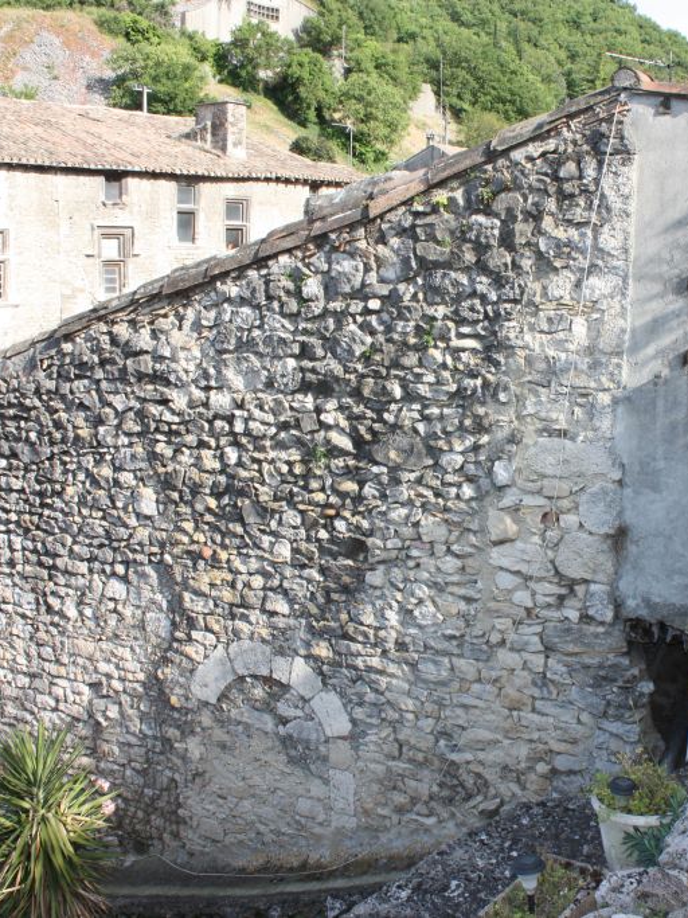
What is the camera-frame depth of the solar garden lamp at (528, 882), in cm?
594.9
